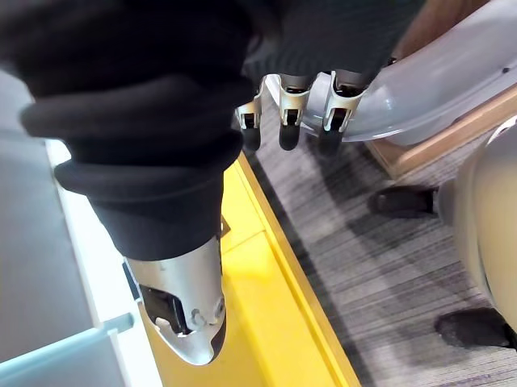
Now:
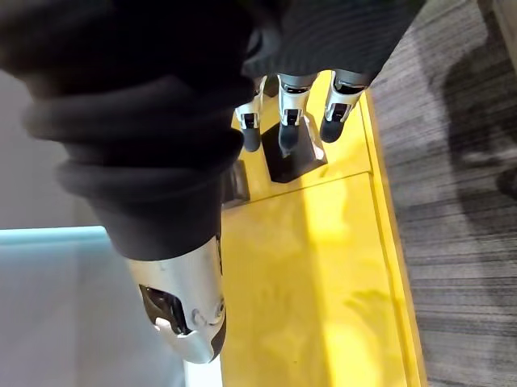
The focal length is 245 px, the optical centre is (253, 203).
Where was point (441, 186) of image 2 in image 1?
[332, 220]
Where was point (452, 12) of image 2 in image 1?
hidden
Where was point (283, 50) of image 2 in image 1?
on the gripper
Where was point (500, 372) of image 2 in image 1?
[433, 373]
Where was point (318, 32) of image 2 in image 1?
on the gripper
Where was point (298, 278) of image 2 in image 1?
[230, 353]
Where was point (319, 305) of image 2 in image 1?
[255, 375]
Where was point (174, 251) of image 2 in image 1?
on the gripper
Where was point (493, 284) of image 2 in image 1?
[395, 294]
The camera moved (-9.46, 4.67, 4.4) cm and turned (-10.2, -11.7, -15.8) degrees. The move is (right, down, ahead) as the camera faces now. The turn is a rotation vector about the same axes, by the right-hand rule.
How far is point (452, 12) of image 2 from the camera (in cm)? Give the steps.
Match in image 1: hidden, so can't triangulate
Estimated depth ≈ 52.3 cm
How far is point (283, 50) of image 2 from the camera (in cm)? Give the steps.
Match in image 1: it moves with the camera, so can't triangulate
Estimated depth ≈ 6.7 cm
